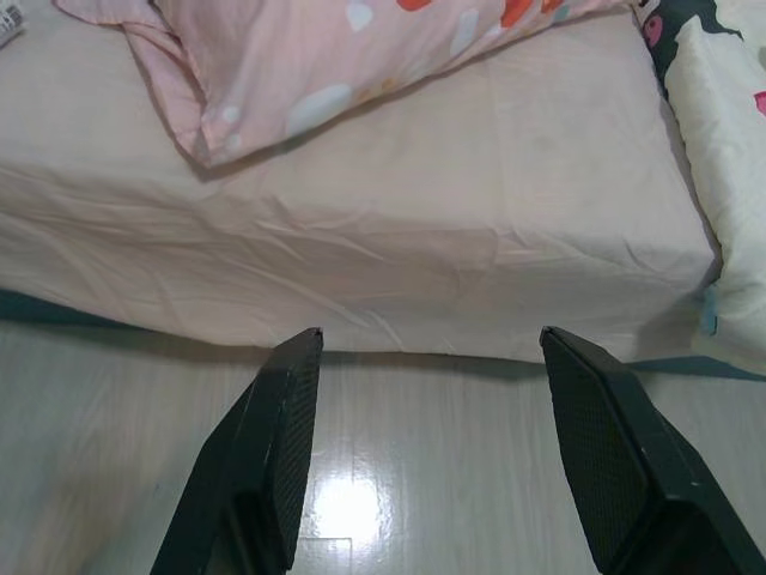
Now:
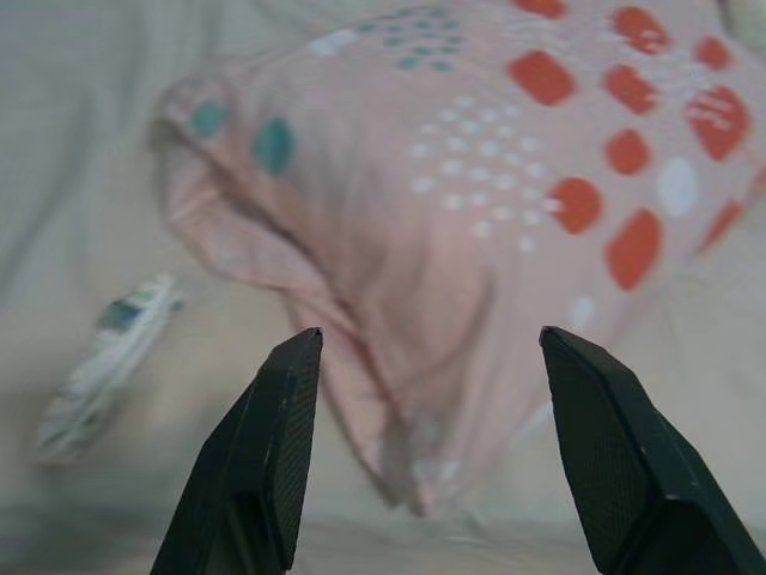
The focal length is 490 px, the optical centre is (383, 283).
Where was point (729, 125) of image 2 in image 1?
out of view
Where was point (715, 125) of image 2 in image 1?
out of view
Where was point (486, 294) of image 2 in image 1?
out of view
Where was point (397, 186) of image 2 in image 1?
out of view
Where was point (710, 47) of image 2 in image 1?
out of view
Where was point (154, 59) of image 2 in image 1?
out of view
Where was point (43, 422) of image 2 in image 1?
out of view
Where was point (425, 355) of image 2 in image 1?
[220, 42]
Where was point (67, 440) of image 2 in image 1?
out of view
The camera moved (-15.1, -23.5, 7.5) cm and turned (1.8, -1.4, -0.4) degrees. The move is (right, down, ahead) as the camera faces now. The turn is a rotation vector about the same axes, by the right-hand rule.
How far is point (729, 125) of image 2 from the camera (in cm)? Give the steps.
Same point in image 1: out of view, so can't triangulate
Depth ≈ 44.6 cm
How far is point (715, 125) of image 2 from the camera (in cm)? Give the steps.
Same point in image 1: out of view, so can't triangulate
Depth ≈ 43.8 cm
